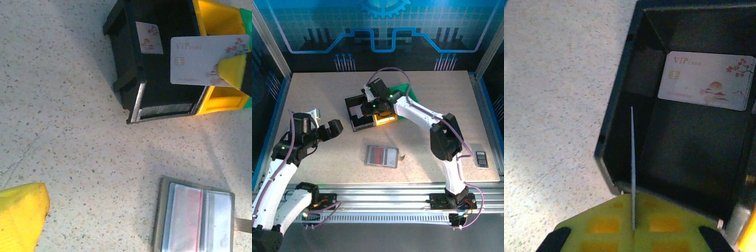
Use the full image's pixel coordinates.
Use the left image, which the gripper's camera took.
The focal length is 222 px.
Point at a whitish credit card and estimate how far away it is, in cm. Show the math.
Location: (208, 59)
Opposite edges: (210, 36), (210, 85)
Size in the image = 85 − 36 = 49 px
True size ≈ 5.3 cm
Distance from the camera = focal length × true size / size in the image = 222 × 5.3 / 49 = 24.0 cm
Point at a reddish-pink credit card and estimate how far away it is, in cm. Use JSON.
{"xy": [186, 218], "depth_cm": 32.3}
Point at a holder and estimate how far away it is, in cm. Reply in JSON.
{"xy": [168, 207], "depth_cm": 31.3}
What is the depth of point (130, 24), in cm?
26.3
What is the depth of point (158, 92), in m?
0.349
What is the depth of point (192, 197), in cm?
33.7
